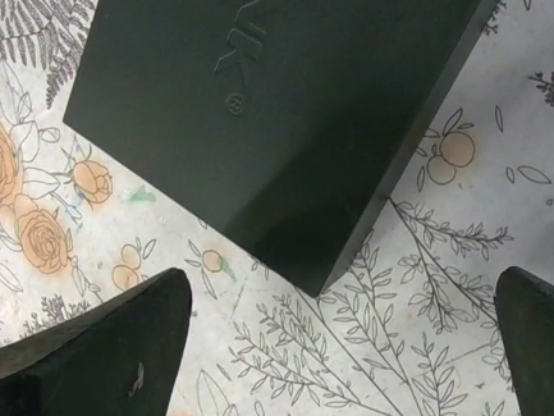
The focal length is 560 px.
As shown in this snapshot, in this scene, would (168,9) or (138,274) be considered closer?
(168,9)

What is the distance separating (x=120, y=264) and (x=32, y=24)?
0.094 m

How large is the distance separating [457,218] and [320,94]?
0.054 metres

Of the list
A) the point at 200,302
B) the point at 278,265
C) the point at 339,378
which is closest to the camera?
the point at 278,265

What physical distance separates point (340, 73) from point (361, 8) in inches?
0.63

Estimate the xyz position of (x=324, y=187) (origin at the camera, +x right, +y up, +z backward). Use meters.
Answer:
(0.013, 0.005, -0.145)

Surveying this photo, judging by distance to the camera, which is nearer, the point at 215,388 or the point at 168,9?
the point at 168,9

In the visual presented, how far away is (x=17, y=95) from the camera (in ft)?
0.746

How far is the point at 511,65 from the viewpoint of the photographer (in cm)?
14.1

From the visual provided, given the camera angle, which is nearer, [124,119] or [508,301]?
[508,301]

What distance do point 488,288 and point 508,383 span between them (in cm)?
3.0

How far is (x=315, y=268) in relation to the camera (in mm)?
151

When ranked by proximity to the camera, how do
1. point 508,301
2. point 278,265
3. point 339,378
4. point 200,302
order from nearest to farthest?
1. point 508,301
2. point 278,265
3. point 339,378
4. point 200,302

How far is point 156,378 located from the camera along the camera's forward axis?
5.01 inches

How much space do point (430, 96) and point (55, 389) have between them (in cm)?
9.8

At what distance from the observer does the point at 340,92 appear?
0.451ft

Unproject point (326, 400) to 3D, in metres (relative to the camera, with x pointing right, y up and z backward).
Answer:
(0.017, -0.066, -0.189)

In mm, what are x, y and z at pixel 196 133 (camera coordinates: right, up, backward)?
(-22, 21, -160)

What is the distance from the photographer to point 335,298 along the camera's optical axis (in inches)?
7.06

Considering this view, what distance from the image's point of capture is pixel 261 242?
0.157 meters

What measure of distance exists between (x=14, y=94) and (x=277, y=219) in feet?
0.441

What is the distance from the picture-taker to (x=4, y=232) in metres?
0.247

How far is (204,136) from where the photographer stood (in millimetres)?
159
